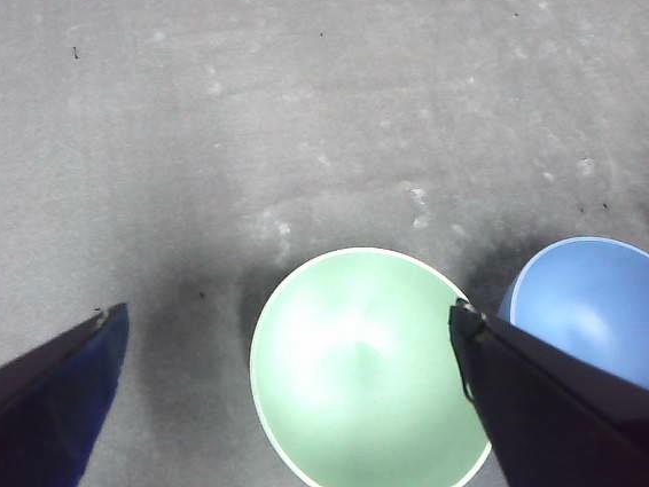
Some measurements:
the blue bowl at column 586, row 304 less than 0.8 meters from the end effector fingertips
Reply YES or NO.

YES

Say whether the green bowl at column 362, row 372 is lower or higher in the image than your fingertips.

In the image, the green bowl at column 362, row 372 appears lower than the fingertips.

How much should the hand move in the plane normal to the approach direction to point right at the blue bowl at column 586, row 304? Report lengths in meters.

To center the blue bowl at column 586, row 304 on the tool axis, the gripper moves 0.231 meters to the right and 0.139 meters down.

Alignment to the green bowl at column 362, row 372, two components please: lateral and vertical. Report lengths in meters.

The offset is 0.051 meters to the right and 0.165 meters down.

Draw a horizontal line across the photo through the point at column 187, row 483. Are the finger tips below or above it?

The finger tips appear above the point at column 187, row 483 in the photo.

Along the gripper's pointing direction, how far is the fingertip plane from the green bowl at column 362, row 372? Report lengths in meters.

About 0.192 meters, forward only.

